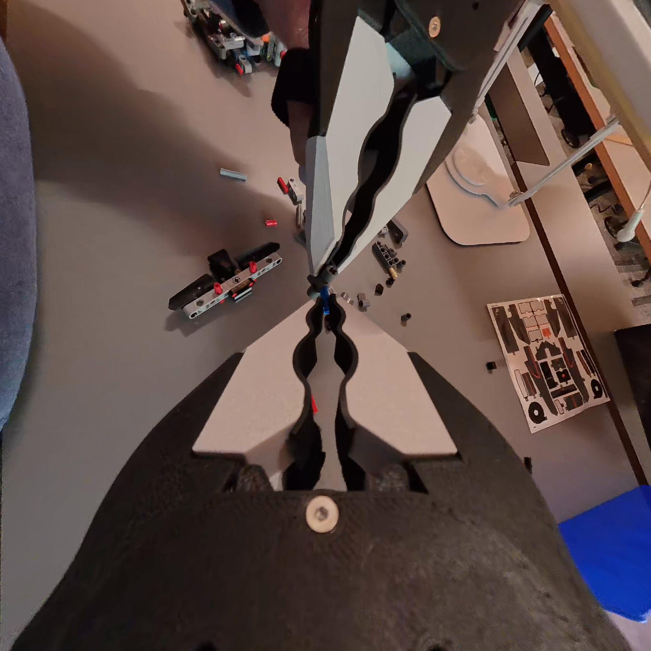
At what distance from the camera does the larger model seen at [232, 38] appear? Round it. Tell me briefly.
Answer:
Around 27 cm.
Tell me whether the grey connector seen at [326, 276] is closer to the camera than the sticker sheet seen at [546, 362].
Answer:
yes
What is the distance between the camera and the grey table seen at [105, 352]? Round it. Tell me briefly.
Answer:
19 cm from the camera.
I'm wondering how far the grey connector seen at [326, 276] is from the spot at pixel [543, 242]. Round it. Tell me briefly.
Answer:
approx 43 cm
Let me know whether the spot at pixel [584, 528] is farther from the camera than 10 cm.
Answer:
yes
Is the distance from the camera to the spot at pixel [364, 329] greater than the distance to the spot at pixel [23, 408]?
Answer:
no
